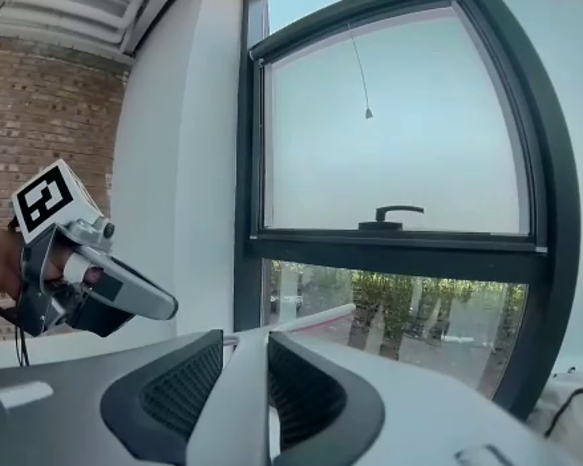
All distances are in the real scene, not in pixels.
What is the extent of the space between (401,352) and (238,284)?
23.66 inches

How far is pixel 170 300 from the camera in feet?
0.50

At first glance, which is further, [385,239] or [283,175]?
[283,175]

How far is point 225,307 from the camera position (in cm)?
68.6

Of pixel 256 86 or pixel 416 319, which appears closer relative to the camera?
pixel 416 319

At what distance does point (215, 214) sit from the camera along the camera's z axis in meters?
0.64

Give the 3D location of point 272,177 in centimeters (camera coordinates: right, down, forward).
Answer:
(-6.8, -21.7, 76.1)

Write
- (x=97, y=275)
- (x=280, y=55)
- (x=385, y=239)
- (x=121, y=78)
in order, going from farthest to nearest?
1. (x=121, y=78)
2. (x=280, y=55)
3. (x=385, y=239)
4. (x=97, y=275)

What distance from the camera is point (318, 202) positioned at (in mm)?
671

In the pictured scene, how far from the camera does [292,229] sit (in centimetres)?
68.8

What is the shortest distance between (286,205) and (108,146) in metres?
1.52

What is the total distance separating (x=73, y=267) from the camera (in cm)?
10.5

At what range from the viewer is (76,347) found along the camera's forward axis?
0.78 m

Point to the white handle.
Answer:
(241, 421)

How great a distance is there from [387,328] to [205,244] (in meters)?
0.65

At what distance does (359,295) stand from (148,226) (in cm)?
77.7

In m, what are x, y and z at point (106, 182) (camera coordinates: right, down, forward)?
(-1.367, -0.399, 1.085)

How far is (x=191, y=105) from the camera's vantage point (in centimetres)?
53.6
